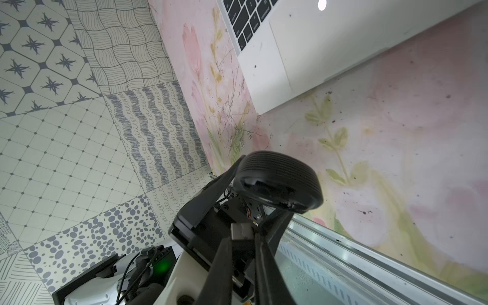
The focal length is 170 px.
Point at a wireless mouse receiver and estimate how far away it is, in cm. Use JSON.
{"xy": [240, 230], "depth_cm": 9.5}
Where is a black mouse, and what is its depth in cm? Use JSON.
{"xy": [277, 179], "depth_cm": 9.9}
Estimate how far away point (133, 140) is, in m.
0.633
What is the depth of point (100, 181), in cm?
58.9
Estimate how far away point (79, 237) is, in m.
0.563
